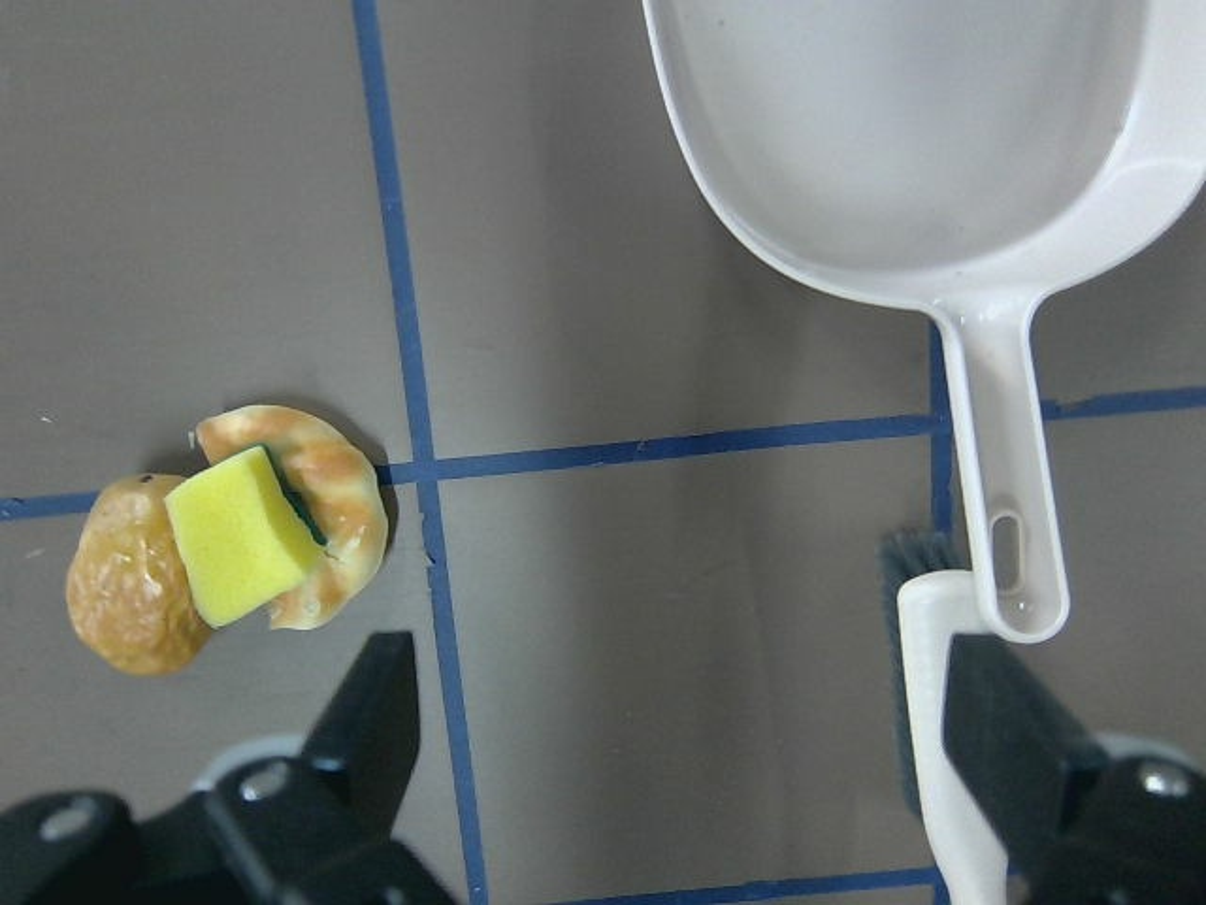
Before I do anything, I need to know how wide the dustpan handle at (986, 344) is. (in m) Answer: About 0.029 m.
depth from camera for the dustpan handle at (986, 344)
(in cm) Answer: Estimated at 32.2 cm.
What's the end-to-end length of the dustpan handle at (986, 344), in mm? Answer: Roughly 124 mm.
